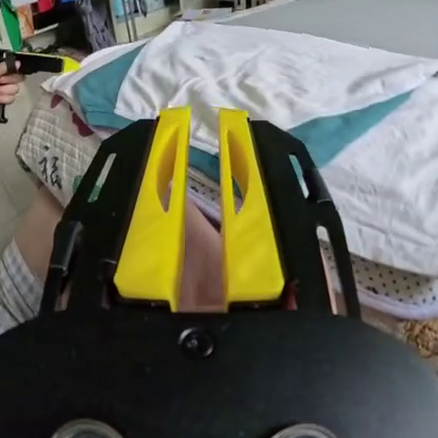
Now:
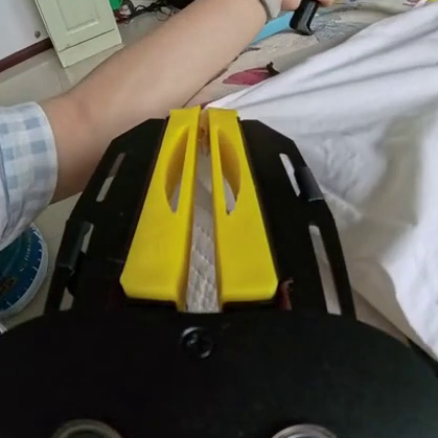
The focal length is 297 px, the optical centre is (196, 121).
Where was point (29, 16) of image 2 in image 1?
out of view
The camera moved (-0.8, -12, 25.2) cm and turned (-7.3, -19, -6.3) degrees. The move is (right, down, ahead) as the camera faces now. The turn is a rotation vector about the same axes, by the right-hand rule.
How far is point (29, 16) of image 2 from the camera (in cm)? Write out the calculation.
In image 1: out of view, so can't triangulate
Estimated depth ~ 203.5 cm
